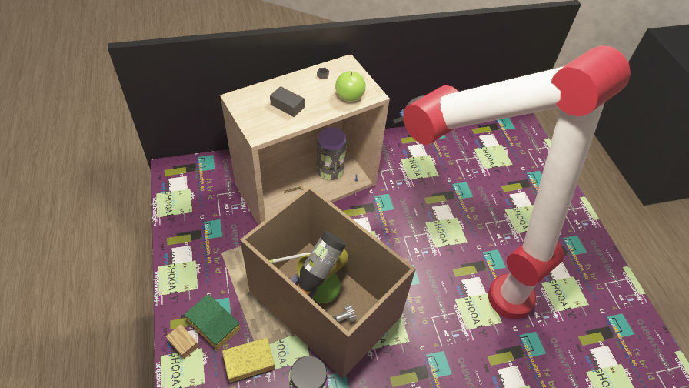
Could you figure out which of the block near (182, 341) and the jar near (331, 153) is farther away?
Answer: jar
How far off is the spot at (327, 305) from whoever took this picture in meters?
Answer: 1.27
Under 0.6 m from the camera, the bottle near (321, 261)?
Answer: nope
